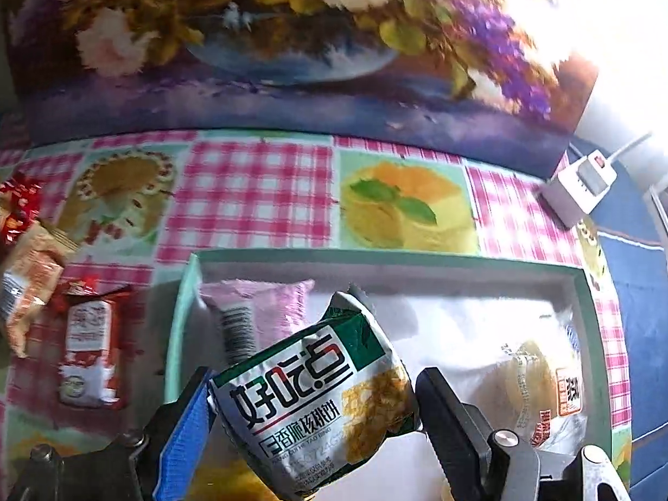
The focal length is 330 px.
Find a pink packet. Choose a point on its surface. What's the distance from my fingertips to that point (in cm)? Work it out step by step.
Where the fingertips would meet: pixel (314, 371), depth ≈ 13.1 cm
Pink packet: pixel (257, 313), depth ≈ 16.8 cm
Forward = object depth - fingertip depth = 16.8 - 13.1 = 3.7 cm
Right of the fingertips ≈ -2.9 cm
Down from the fingertips ≈ -2.0 cm
Total distance = sqrt(forward^2 + right^2 + down^2) = sqrt(3.7^2 + (-2.9)^2 + (-2.0)^2) = 5.1 cm
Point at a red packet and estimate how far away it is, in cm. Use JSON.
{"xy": [91, 379], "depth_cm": 15.9}
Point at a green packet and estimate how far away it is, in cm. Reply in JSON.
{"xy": [309, 408], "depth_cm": 10.4}
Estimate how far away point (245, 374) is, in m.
0.10
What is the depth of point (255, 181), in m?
0.25
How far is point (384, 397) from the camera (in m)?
0.11
